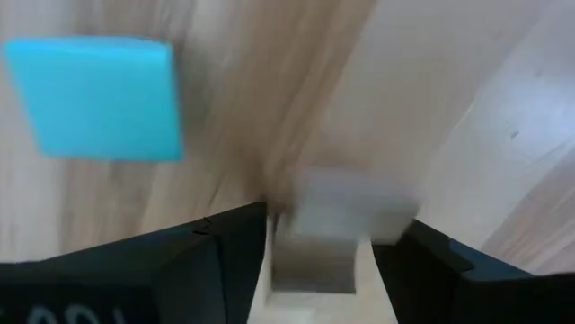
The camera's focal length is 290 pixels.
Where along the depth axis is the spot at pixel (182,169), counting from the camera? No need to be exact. Around 104 mm
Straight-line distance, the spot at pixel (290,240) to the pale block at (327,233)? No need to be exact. Around 12 mm
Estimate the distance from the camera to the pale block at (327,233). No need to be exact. Around 92 mm
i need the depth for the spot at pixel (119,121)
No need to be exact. Around 75 mm
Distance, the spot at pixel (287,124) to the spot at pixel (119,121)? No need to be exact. Around 49 mm
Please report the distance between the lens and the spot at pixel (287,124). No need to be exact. Around 99 mm
